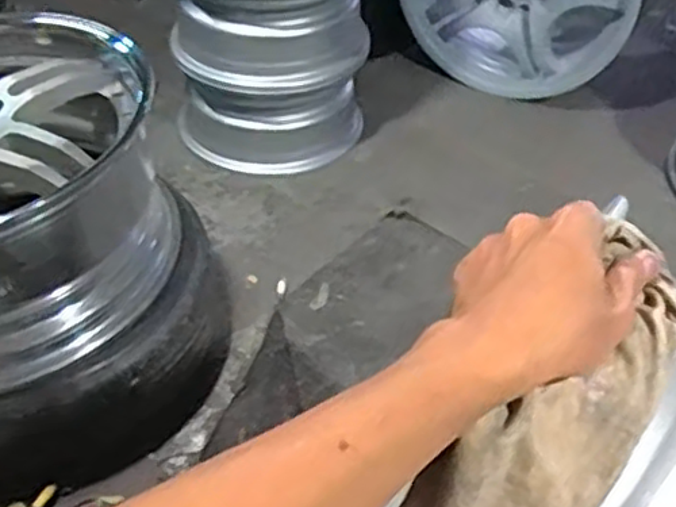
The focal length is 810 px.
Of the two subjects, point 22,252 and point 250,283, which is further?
point 250,283

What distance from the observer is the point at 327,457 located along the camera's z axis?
0.329 metres

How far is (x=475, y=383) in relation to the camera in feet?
1.134

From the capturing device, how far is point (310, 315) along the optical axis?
1.189 meters

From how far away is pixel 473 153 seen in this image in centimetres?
147.5

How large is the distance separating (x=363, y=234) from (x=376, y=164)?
0.627 ft

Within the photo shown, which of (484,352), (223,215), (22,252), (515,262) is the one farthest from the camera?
(223,215)

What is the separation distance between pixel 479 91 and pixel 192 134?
60.2 centimetres

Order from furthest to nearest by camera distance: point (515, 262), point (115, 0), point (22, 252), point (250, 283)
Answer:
point (115, 0)
point (250, 283)
point (22, 252)
point (515, 262)

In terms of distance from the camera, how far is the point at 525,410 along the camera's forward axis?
0.383 m

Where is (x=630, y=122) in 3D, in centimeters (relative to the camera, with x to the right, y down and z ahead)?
(55.1, -24.9, 158.4)

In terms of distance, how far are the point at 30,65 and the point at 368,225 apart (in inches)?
23.00

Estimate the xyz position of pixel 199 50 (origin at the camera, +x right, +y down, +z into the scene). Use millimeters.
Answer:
(-248, -363, 1419)

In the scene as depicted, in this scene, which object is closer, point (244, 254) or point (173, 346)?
point (173, 346)

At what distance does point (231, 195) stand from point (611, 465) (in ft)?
3.506

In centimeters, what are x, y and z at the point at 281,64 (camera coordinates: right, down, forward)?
(-9.9, -33.3, 140.9)

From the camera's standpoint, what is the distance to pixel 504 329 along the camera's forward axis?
36.7 cm

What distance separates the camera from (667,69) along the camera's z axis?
178.0 centimetres

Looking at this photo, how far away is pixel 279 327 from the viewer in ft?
3.835

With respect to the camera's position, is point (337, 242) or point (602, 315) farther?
point (337, 242)

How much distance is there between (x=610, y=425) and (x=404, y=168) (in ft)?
3.451

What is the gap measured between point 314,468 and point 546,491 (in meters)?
0.129

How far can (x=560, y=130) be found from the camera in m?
1.577
